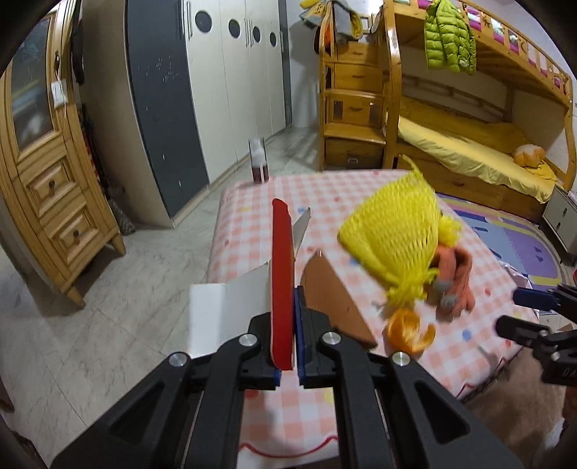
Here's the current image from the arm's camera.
Would pixel (229, 240) be more than 49 cm from the camera in this shot?
nope

camera distance: pixel (411, 297) less than the pale marble-tiled floor seen at (108, 288)?
yep

Need depth of pixel (125, 373) from the camera.
50.0 cm

Pixel (324, 227) and pixel (372, 123): which is further from the camera?
pixel (372, 123)

